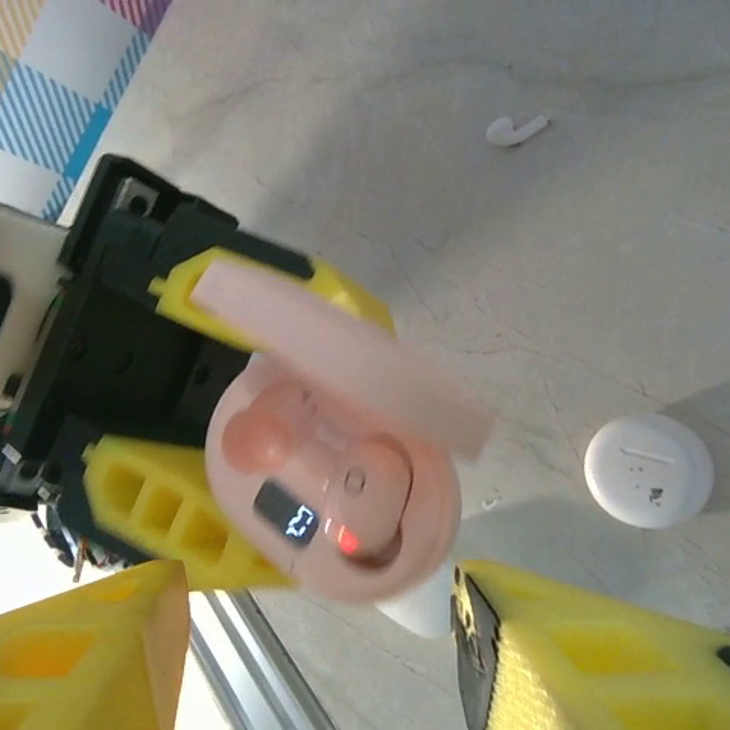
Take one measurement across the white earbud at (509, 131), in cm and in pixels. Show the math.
True span ~ 2.8 cm
Edges: (487, 131), (539, 131)
Span in the image = 539 - 487 = 52 px
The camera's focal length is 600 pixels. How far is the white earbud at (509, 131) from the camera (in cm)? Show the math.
Distance from the camera = focal length * true span / span in the image = 600 * 2.8 / 52 = 32.3 cm
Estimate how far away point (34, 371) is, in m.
0.156
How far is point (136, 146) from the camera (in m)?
0.554
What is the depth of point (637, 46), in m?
0.298
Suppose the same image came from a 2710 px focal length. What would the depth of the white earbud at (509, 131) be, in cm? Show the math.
Distance from the camera = focal length * true span / span in the image = 2710 * 2.8 / 52 = 145.9 cm
